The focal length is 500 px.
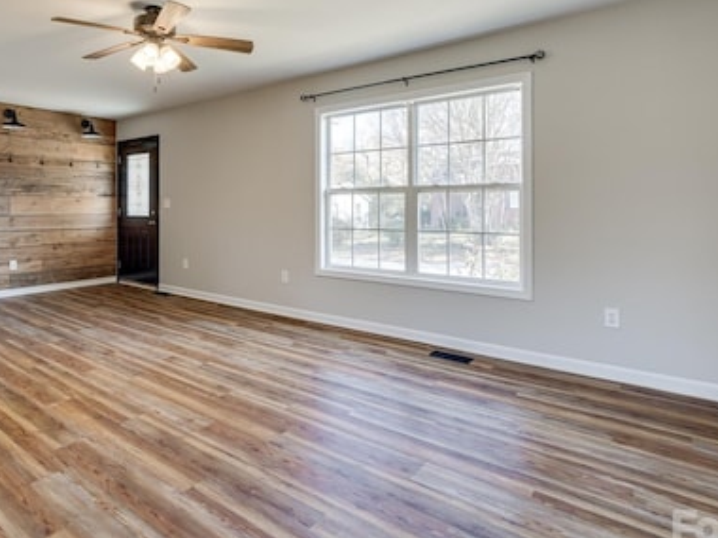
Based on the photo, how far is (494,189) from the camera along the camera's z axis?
396cm

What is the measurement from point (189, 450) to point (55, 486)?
590 millimetres

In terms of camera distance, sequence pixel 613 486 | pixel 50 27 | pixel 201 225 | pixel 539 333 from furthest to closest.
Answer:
pixel 201 225, pixel 539 333, pixel 50 27, pixel 613 486

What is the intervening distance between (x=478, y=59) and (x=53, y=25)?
310 cm

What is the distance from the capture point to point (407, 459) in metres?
2.46

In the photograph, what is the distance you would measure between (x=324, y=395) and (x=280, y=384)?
0.32 meters

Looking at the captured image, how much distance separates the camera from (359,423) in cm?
278

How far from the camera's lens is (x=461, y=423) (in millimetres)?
2878

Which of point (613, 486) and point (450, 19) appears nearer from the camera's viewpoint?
point (613, 486)

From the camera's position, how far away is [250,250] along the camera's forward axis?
5.32 metres

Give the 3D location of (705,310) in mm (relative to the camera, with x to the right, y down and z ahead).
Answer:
(1949, 210, 3402)

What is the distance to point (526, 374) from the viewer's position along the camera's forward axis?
12.2ft

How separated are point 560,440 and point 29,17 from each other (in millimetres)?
3988

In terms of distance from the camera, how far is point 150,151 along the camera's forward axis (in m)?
6.20

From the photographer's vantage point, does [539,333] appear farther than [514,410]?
Yes

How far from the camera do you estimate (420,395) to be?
127 inches

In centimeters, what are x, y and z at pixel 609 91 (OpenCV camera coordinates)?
(156, -117, 349)

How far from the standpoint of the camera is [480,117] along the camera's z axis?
397cm

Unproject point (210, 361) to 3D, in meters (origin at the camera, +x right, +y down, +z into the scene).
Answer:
(-1.11, 0.67, 3.59)

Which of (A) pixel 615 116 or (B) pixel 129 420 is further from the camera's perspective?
(A) pixel 615 116

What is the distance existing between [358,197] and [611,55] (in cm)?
211

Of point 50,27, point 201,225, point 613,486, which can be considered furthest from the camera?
point 201,225

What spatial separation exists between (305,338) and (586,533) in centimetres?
261
